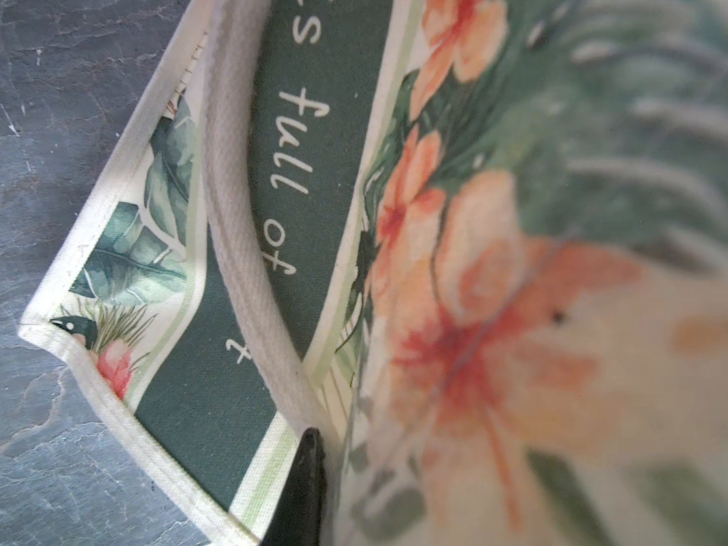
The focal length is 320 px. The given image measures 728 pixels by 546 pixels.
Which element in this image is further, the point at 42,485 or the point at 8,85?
the point at 42,485

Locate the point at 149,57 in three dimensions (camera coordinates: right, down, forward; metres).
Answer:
(-0.142, -0.134, 0.202)

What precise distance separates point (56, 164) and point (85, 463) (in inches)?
7.81

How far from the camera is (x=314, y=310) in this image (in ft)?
0.449

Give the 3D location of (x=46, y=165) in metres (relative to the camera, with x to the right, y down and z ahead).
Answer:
(-0.200, -0.064, 0.187)

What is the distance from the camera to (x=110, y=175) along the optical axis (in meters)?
0.194

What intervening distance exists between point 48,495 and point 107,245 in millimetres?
178

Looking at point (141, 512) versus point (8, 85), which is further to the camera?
point (141, 512)

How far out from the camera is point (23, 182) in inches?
7.20

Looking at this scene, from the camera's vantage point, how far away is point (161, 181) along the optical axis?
19.1 cm

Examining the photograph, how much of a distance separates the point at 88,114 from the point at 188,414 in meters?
0.187

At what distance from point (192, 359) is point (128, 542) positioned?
7.61 inches

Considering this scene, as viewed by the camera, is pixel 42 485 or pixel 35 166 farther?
pixel 42 485

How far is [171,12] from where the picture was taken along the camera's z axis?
204 millimetres

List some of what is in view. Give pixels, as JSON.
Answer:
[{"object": "canvas bag", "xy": [186, 430]}, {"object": "white woven handle", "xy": [237, 215]}]

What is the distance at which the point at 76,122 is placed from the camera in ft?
0.624

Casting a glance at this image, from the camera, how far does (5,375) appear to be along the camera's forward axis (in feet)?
0.633

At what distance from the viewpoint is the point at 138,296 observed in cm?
19.2
